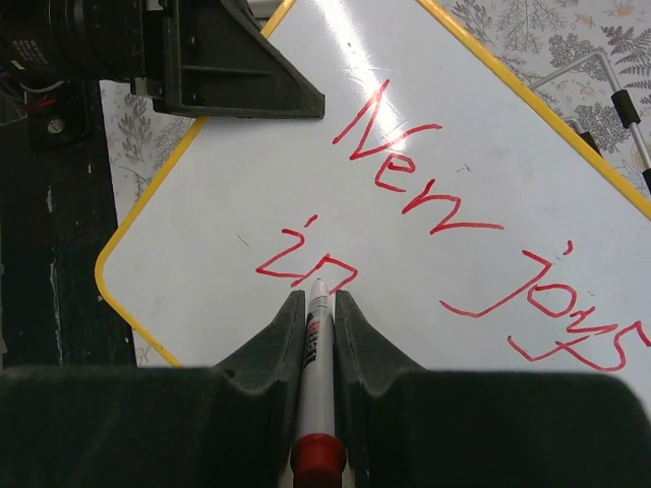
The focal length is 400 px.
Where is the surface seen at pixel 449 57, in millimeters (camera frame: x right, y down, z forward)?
(65, -101, 210)

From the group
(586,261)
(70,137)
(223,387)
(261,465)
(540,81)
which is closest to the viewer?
(223,387)

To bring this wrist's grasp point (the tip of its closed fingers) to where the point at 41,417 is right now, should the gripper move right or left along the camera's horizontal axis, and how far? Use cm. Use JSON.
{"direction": "left", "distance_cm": 2.1}

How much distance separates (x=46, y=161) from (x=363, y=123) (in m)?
0.396

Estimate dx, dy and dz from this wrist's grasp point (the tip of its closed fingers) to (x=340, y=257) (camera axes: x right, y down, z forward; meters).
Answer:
(0.010, -0.014, 0.092)

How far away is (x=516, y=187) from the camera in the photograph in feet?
0.703

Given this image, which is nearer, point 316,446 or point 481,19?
point 316,446

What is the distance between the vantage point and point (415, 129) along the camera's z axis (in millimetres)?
220

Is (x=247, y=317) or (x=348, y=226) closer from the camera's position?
(x=348, y=226)

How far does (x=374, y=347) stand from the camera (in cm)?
9.5

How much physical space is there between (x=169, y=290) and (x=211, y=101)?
0.126 meters

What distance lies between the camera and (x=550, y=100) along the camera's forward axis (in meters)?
0.410

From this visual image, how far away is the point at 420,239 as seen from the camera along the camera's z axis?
0.230 metres

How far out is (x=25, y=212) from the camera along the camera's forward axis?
419 millimetres

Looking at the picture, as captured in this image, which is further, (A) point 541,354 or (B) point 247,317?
(B) point 247,317

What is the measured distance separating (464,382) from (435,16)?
0.225 meters

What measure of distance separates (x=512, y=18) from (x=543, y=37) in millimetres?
42

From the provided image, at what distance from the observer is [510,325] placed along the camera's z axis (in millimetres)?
226

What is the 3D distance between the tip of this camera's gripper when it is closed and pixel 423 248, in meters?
0.101

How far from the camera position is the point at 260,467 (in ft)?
0.199

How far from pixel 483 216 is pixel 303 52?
0.449ft

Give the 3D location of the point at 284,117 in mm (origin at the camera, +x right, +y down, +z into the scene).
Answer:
(-24, -76, 230)

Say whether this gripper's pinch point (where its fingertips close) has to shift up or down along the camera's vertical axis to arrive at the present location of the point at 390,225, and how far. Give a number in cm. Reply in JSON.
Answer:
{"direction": "up", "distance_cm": 3.3}

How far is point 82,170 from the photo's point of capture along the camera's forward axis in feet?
1.421

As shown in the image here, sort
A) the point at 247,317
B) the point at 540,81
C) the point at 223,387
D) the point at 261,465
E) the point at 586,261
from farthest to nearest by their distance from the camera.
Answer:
1. the point at 540,81
2. the point at 247,317
3. the point at 586,261
4. the point at 261,465
5. the point at 223,387

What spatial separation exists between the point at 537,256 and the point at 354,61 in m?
0.148

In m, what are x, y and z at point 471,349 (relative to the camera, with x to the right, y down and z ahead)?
(0.085, 0.059, 0.233)
